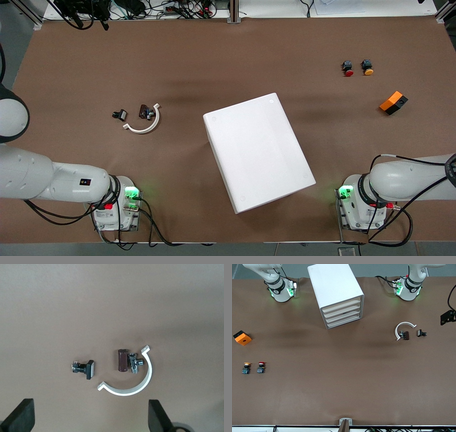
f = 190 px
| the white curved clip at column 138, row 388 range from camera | 59.7 cm |
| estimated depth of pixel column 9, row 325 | 54.8 cm |
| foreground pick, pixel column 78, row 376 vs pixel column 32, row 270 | pixel column 32, row 270 |
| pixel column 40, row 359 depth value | 58.4 cm |
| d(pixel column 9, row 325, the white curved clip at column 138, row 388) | 42.6 cm |
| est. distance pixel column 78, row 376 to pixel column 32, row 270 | 33.2 cm |
